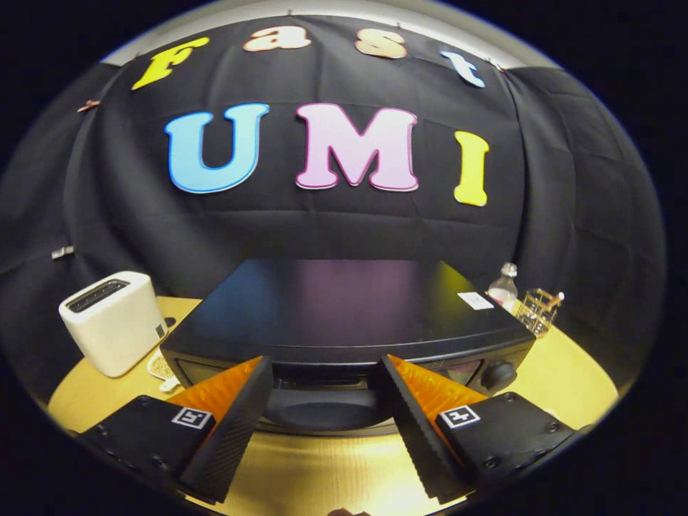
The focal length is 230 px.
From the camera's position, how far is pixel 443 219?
0.726 metres

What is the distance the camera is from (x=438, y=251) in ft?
2.490

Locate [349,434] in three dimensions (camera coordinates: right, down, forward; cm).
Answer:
(1.2, 23.0, 19.4)

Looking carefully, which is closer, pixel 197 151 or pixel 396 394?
pixel 396 394

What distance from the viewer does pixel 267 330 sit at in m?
0.163

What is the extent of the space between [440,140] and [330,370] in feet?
2.630

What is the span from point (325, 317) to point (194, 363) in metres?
0.112

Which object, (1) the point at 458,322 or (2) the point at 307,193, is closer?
(1) the point at 458,322

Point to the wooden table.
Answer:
(577, 380)

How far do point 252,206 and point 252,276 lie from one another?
413 millimetres

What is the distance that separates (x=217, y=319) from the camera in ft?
0.554

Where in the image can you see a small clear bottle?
(503,287)

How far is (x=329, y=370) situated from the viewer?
0.131 meters

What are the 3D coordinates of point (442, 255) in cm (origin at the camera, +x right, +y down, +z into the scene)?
(34.3, -1.3, 76.7)

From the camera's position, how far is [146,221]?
51.5 cm

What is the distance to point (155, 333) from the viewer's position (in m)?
0.311

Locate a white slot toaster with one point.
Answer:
(111, 322)

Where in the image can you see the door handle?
(327,414)

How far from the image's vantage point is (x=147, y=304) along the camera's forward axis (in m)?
0.301

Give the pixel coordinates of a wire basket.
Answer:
(538, 309)

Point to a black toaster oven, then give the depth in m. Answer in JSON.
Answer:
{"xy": [347, 304], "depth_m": 0.208}

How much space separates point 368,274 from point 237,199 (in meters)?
0.486

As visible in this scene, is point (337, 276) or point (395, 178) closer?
point (337, 276)
